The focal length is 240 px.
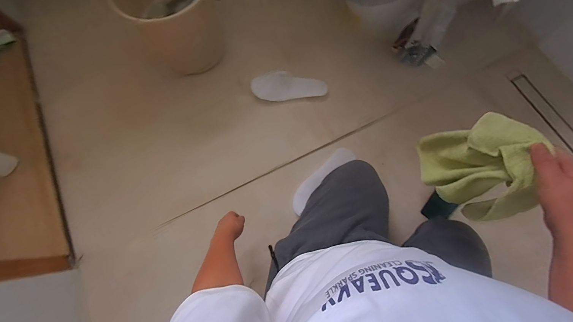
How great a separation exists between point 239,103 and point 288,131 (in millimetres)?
197

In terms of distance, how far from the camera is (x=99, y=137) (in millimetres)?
859

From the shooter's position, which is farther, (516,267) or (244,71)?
(244,71)

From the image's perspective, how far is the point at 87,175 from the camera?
31.25 inches

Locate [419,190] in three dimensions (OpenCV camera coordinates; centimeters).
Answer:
(40.6, 8.9, 74.6)

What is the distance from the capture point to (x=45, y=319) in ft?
1.70

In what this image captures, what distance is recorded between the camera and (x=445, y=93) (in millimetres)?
852

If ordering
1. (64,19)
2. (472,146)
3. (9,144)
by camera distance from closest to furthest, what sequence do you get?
(472,146)
(9,144)
(64,19)

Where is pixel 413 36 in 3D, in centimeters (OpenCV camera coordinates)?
(39.1, -38.3, 74.9)

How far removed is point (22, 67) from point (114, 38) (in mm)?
320

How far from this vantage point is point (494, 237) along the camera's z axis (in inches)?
26.40

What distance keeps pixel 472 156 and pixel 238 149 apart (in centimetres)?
62.7

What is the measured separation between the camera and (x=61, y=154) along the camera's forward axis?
0.81 meters

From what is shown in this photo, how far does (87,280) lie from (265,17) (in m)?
1.16

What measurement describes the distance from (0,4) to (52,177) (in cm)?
68.0

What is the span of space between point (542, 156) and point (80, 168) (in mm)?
1126

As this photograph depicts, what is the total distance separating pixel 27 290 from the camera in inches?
20.65

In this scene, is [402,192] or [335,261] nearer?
[335,261]

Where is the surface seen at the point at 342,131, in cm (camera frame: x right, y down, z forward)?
(17.9, -9.4, 78.6)

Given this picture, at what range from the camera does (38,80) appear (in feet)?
2.88

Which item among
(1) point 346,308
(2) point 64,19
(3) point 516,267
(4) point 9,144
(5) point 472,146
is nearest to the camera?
(1) point 346,308

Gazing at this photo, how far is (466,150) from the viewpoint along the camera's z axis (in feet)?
1.53

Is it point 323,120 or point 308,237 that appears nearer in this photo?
point 308,237
